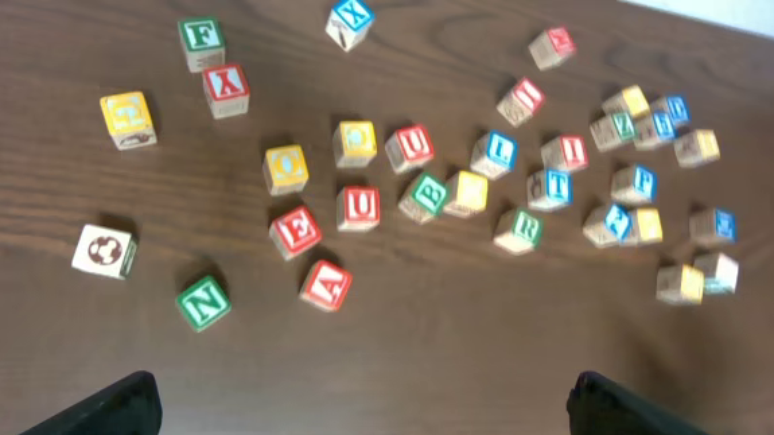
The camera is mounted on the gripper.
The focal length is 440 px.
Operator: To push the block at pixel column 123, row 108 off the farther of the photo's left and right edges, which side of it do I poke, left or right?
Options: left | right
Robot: left
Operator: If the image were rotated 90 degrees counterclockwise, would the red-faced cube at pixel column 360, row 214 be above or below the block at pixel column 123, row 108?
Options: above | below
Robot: above
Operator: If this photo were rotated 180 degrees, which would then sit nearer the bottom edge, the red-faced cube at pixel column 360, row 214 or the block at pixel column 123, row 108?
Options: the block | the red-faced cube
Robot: the block
